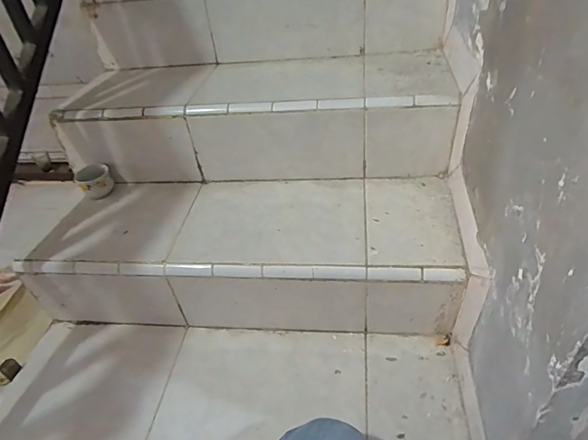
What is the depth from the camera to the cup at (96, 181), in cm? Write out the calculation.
Edges: (74, 181), (114, 181)
Physical size across the view ≈ 9.9 cm
Apparent size = 114 - 74 = 40 px
Focal length ≈ 410 px
Distance from the camera = focal length * physical size / apparent size = 410 * 9.9 / 40 = 101.5 cm
